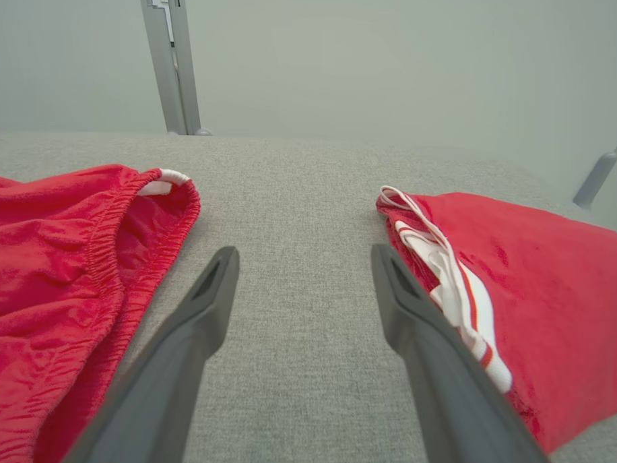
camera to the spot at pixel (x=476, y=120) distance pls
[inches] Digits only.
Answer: 27.9
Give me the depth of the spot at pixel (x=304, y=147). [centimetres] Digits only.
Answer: 38.4
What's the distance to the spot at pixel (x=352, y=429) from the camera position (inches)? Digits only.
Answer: 5.9
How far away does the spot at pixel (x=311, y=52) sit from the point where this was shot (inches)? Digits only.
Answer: 24.3
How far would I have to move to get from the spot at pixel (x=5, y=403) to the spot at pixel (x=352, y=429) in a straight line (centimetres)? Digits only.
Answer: 14.7
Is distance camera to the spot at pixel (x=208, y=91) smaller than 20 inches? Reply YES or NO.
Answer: NO.
